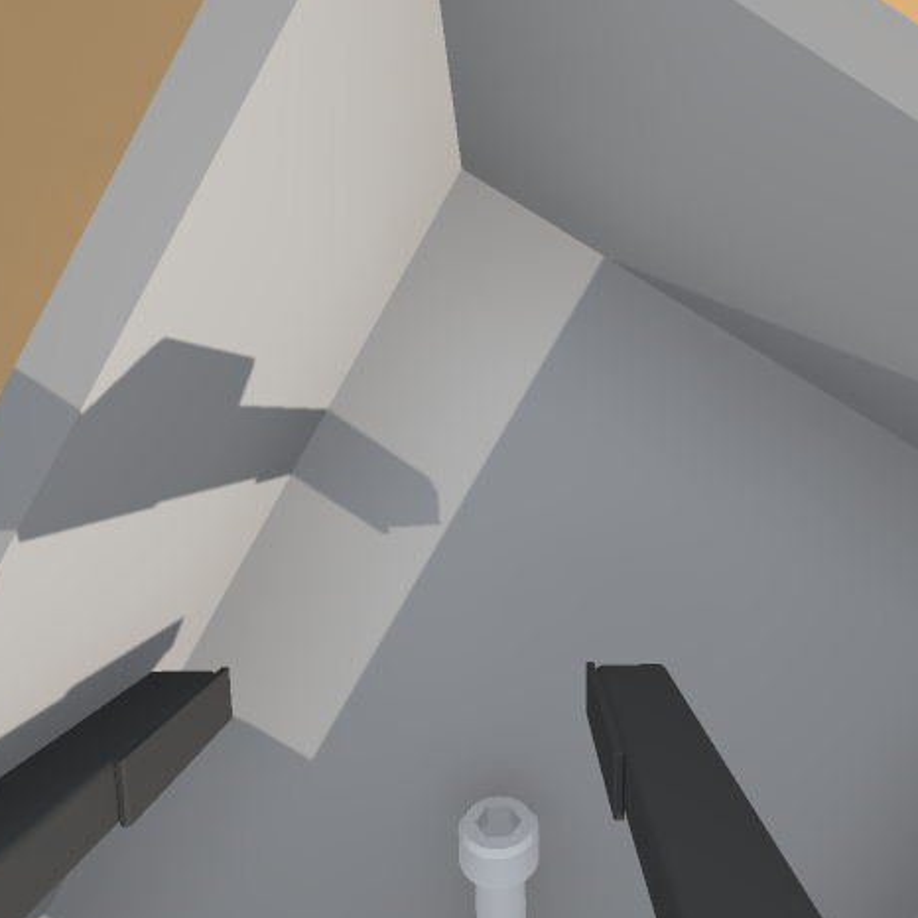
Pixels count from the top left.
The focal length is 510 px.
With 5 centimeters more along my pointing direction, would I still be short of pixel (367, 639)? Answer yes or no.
no

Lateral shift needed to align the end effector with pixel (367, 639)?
left 1.4 centimeters

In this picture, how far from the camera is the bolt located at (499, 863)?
around 11.0 centimeters

